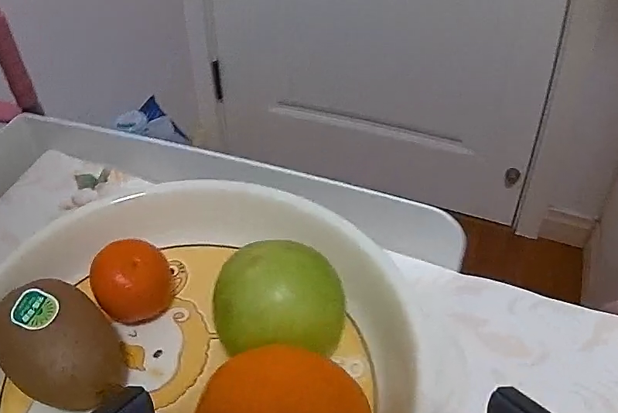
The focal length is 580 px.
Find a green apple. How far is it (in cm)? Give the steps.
Location: (276, 290)
Edge pixels: (213, 296), (344, 298)
Size in the image = sqrt((344 - 213)^2 + (298 - 296)^2) = 131 px
Physical size: about 4.9 cm
Distance = focal length * physical size / size in the image = 580 * 4.9 / 131 = 21.7 cm
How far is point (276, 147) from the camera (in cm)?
143.5
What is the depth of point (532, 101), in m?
1.087
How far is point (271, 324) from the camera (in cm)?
20.3
